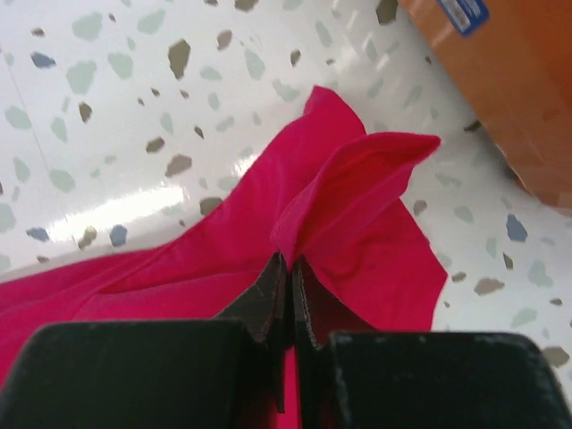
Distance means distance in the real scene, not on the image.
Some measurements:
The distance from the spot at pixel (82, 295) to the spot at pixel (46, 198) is 72 mm.
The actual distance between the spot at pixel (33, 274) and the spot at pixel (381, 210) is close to 243 mm.
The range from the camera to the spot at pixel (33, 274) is 246 mm.
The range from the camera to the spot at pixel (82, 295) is 243 mm.
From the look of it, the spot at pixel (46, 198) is 242 mm from the camera.
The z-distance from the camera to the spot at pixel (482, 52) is 169 mm.
